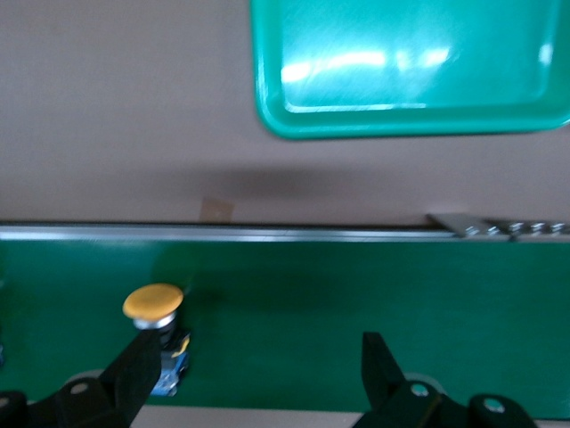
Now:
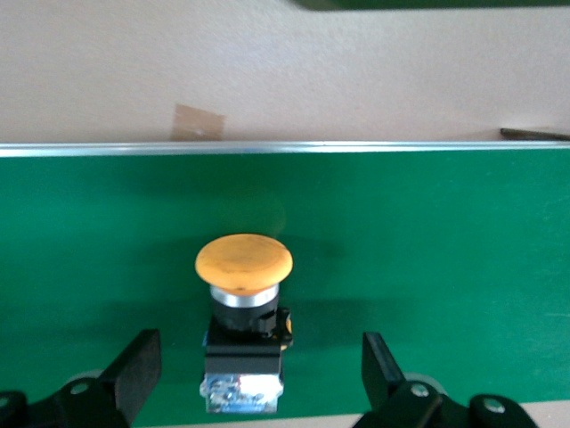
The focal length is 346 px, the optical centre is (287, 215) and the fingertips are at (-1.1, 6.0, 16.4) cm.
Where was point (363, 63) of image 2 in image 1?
[327, 173]
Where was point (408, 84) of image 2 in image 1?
[360, 186]
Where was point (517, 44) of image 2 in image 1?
[433, 160]
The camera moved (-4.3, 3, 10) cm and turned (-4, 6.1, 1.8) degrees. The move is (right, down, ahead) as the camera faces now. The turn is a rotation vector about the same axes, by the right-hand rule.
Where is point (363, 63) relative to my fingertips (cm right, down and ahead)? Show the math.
In image 1: (327, 173)
Lens distortion: small
Corrected for the turn = (327, 173) rotated by (4, -6.1, -1.8) degrees = (288, 148)
Parallax in y = 148 − 63 = 85 px
Pixels from centre = 148 − 215 = -67 px
Depth = (focal length × move down − pixels from centre × move ahead) / parallax = (346 × 3 − (-67) × 10) / 85 = (1038 − (-670)) / 85 = 1708 / 85 = 20.1 cm
Right of the camera = (x − centre x) × depth / focal length = (363 − 287) × 20.1 / 346 = 4.4 cm
Down from the camera = (y − centre y) × depth / focal length = (63 − 215) × 20.1 / 346 = -8.8 cm
Offset = (right, down, depth) − fingertips = (4.4, -8.8, 20.1) − (-1.1, 6.0, 16.4) = (5.5, -14.8, 3.7) cm
Would closing now pinch that exact spot? no
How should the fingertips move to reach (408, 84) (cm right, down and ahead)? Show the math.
In image 1: (360, 186)
Lens distortion: small
Corrected for the turn = (360, 186) rotated by (4, -6.1, -1.8) degrees = (321, 160)
Parallax in x = 321 − 408 = -87 px
Pixels from centre = 321 − 287 = 34 px
Depth = (focal length × move right − pixels from centre × move ahead) / parallax = (346 × (-4.3) − 34 × 10) / (-87) = (-1487.8 − 340) / (-87) = -1827.8 / (-87) = 21.0 cm
Right of the camera = (x − centre x) × depth / focal length = (408 − 287) × 21.0 / 346 = 7.3 cm
Down from the camera = (y − centre y) × depth / focal length = (84 − 215) × 21.0 / 346 = -8.0 cm
Offset = (right, down, depth) − fingertips = (7.3, -8.0, 21.0) − (-1.1, 6.0, 16.4) = (8.4, -14.0, 4.6) cm
Would closing now pinch that exact spot? no
